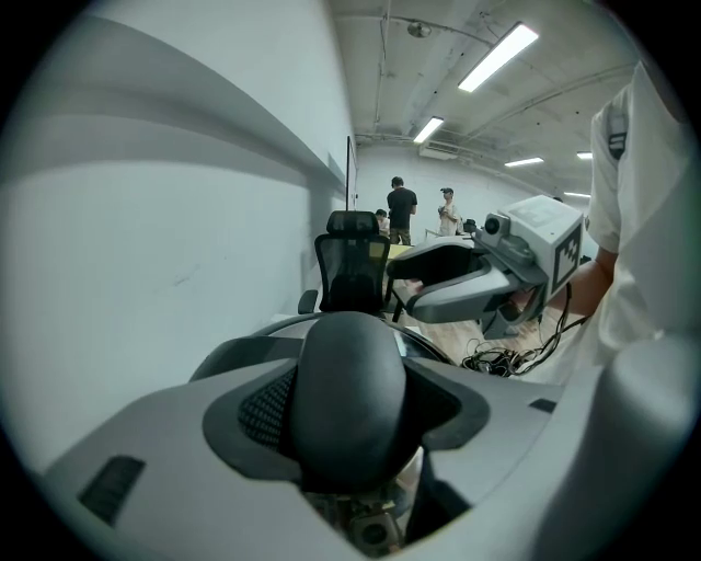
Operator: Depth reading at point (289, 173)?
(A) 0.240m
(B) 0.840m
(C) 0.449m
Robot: (B) 0.840m
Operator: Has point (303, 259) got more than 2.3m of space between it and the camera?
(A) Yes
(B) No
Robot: (B) No
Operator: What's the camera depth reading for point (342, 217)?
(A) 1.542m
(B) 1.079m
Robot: (B) 1.079m
